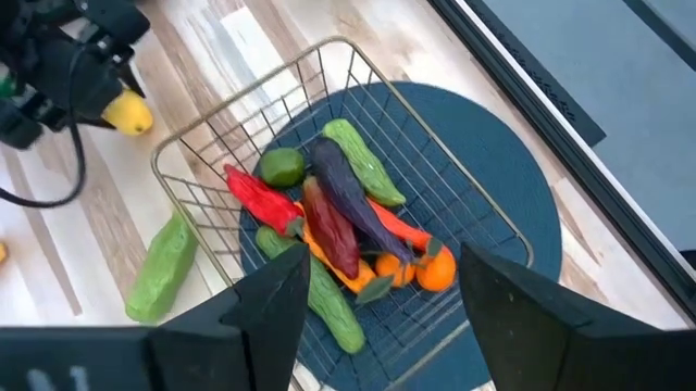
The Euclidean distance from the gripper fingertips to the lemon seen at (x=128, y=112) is 404 millimeters.
